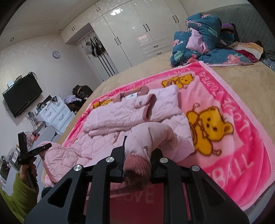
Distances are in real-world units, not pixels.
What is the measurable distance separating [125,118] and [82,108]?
0.896 metres

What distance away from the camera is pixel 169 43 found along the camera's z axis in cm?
214.6

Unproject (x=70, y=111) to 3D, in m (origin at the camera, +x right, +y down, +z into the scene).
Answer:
(-1.226, -0.038, 1.664)

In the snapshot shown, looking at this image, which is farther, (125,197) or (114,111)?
(114,111)

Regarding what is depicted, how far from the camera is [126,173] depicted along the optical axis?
70 millimetres

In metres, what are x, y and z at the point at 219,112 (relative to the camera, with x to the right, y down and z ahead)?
(0.278, -0.001, 0.275)

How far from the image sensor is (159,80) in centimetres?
69.5

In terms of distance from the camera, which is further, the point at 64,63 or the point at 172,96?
the point at 64,63

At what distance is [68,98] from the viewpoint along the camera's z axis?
175.1 cm

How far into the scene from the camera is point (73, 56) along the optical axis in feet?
8.139

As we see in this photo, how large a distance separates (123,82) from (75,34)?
2745 mm

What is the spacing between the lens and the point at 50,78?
5.424ft

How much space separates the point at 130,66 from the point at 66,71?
5.665 ft

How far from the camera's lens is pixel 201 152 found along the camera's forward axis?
22.4 centimetres

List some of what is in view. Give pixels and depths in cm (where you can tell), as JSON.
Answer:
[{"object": "wall TV", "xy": [22, 95]}, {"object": "jacket", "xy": [130, 112], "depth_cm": 42.7}, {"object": "blanket", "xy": [232, 137]}, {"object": "ribbed cuff", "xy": [138, 165], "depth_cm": 7.0}]

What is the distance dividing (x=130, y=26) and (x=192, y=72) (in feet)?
7.640

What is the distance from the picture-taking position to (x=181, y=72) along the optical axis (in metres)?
0.666

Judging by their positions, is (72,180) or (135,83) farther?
(135,83)
